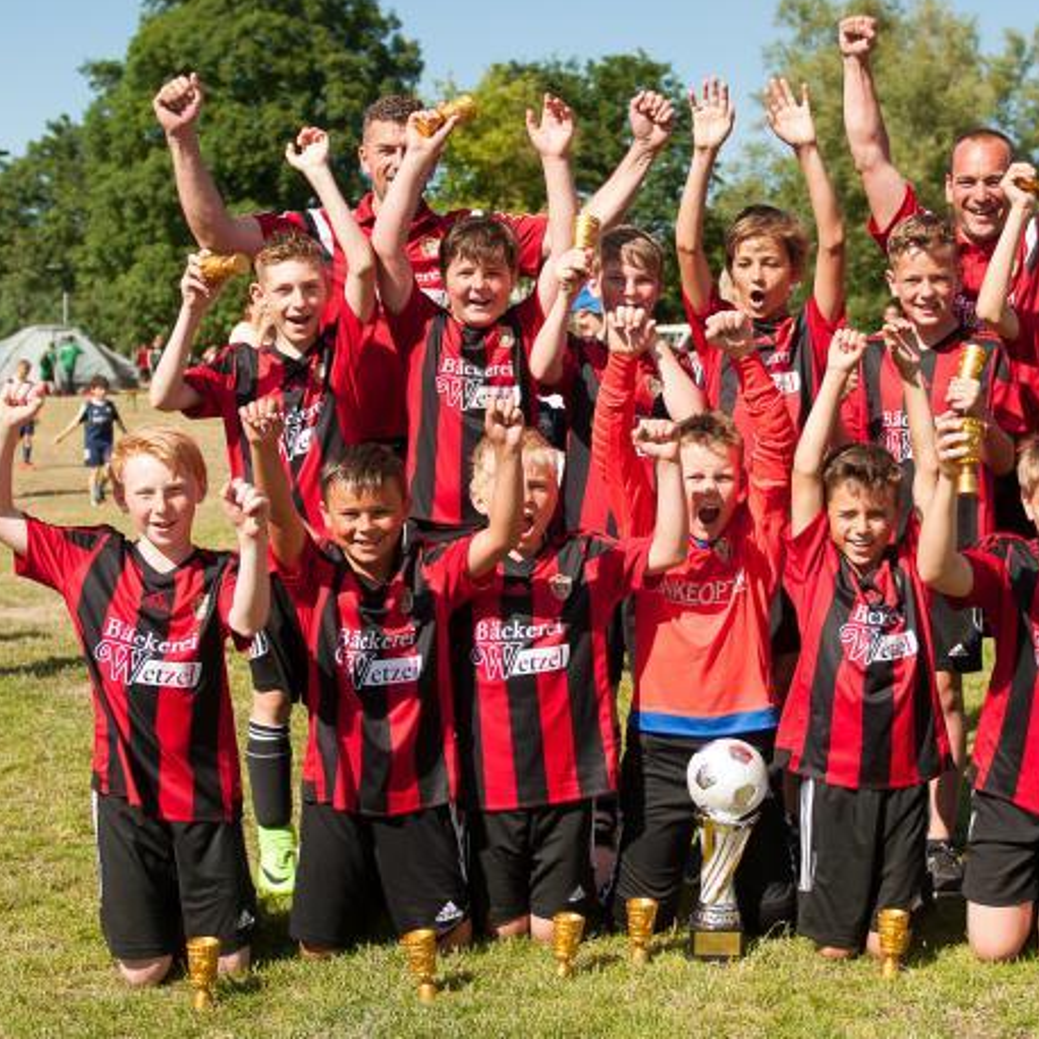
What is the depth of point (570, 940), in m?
4.52
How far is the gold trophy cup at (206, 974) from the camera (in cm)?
432.4
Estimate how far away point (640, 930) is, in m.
4.66
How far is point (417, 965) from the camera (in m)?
4.37
